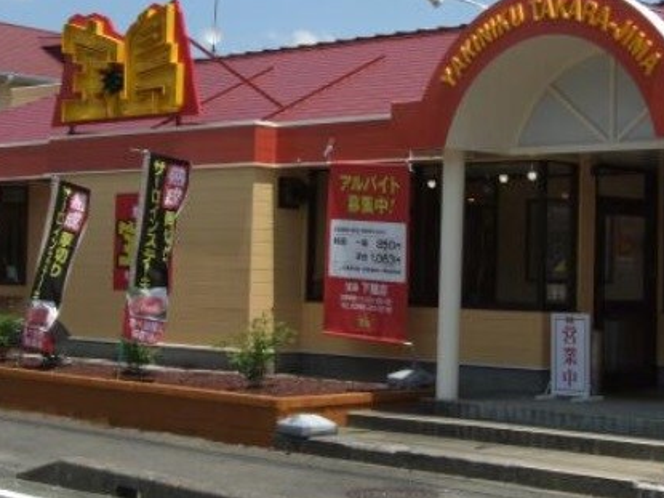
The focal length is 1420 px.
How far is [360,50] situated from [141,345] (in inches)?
283

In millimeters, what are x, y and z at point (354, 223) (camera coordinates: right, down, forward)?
(274, -311, 17262)

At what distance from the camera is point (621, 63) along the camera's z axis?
44.7ft

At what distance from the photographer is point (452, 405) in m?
15.3

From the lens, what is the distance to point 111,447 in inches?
600

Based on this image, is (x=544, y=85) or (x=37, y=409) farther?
(x=37, y=409)

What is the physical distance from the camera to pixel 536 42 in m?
14.5

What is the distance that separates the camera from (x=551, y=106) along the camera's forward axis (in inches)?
613

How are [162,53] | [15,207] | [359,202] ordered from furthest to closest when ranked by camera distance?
[15,207] → [162,53] → [359,202]

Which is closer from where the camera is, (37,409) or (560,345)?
(560,345)

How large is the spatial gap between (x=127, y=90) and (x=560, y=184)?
7.36 m

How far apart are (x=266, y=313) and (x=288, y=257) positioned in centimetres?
86

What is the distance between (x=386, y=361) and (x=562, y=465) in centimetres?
573

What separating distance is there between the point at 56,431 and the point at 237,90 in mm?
7860

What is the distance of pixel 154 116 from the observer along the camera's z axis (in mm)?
20655

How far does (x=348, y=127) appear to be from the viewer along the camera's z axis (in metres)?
17.9

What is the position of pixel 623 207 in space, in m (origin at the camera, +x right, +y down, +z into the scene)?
(3.46, -0.49, 16.68)

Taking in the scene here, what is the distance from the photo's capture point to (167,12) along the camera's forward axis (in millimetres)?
20237

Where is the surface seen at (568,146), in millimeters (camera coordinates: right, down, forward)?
(2580, -1116, 15333)

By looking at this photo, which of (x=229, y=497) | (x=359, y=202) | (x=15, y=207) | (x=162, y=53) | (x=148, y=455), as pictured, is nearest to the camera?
(x=229, y=497)

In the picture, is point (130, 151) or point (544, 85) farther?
point (130, 151)

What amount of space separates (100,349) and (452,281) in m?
7.67

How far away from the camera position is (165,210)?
17.9m
